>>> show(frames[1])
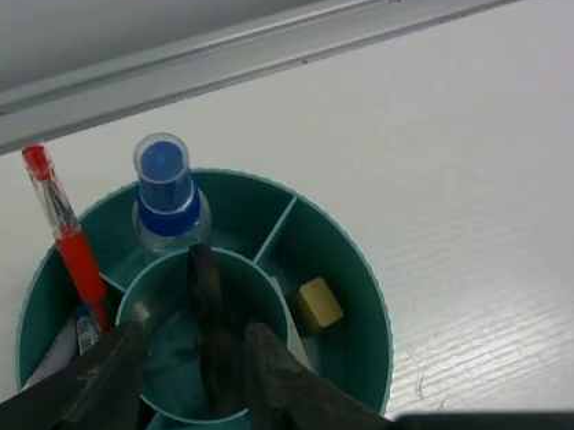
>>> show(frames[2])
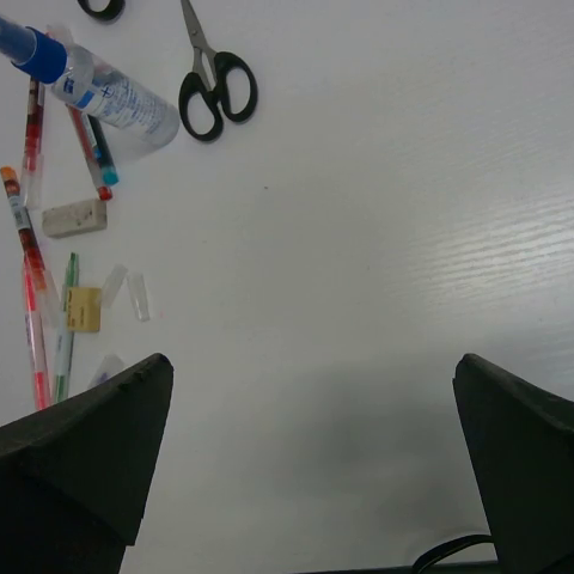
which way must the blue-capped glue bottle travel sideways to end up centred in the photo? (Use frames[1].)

Right.

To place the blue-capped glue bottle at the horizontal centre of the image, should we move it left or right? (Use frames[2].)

Right.

